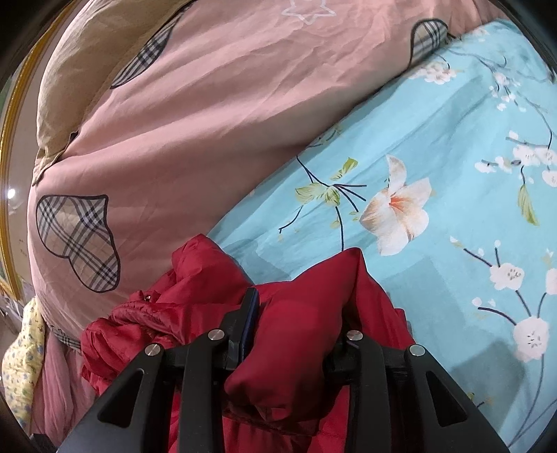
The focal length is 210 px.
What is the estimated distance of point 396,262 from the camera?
12.8 cm

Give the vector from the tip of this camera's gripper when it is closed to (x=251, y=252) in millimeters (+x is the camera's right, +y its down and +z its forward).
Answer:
(-31, -23, 73)

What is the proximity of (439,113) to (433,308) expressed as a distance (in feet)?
0.512

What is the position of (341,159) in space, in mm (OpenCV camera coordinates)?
(52, -70, 176)

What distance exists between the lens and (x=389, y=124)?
15.4 cm

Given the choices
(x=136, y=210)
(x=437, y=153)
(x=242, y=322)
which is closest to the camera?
(x=242, y=322)

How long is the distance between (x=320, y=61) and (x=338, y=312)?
0.210 meters

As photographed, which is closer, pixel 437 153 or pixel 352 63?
pixel 437 153

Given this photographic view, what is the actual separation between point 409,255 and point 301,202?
0.335 ft

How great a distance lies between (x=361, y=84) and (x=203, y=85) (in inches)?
6.04

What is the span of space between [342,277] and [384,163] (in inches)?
4.04

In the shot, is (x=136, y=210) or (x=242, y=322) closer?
(x=242, y=322)

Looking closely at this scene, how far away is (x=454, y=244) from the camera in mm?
103

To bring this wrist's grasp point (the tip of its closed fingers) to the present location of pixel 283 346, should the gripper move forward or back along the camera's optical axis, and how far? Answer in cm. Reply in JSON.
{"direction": "back", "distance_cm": 5.8}

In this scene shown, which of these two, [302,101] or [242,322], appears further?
[302,101]

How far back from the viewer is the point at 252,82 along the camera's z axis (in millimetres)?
159

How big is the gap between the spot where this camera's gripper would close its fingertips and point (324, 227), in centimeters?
6.6

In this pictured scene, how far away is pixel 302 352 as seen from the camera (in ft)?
0.230

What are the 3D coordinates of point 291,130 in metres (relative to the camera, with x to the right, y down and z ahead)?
(0.009, -0.104, 0.189)

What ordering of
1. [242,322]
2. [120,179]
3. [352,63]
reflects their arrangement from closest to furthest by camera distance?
[242,322]
[352,63]
[120,179]

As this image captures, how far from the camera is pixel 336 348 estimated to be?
0.079 meters

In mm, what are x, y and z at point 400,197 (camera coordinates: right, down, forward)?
(86, -30, 138)

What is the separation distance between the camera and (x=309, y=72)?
0.511ft

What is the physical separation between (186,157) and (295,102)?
0.384 feet

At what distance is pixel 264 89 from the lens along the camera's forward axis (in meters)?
0.163

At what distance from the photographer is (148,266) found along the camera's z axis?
265mm

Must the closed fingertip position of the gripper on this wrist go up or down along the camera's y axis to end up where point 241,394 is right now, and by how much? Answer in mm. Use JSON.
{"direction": "down", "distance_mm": 19}
